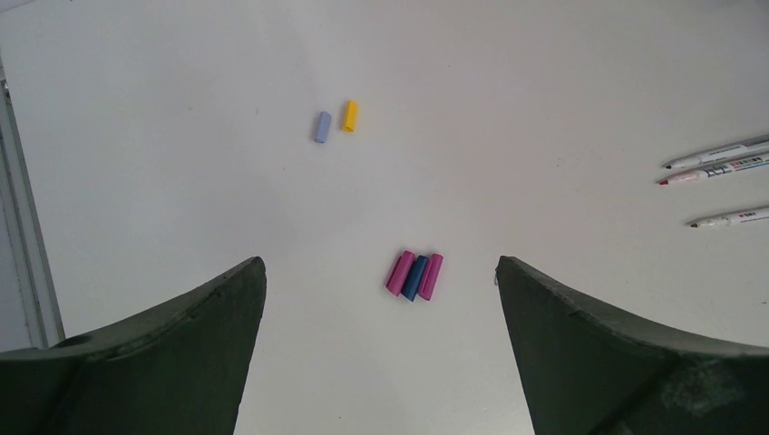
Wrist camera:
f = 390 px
How much more must the gripper move forward for its fingers to be level with the white pen at (x=748, y=217)? Roughly is fine.
Answer: 15 cm
The gripper must shift which way to line up with the white pen at (x=748, y=217), left or right?
Answer: right
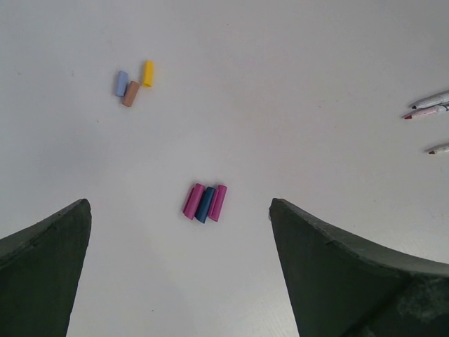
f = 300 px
How much more must the gripper move forward for its fingers to be level with the pen at (x=440, y=109)? Roughly is fine.
Answer: 19 cm
The gripper must shift which way to line up with the pen at (x=440, y=109), left or right?
Answer: right
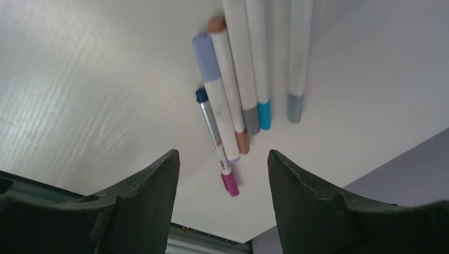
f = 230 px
How much more must the gripper move forward for its fingers to be level with the white pen at (x=298, y=12)? Roughly is fine.
Answer: 6 cm
The gripper must shift which way to line up with the blue cap at (x=203, y=45), left or right?
Answer: left
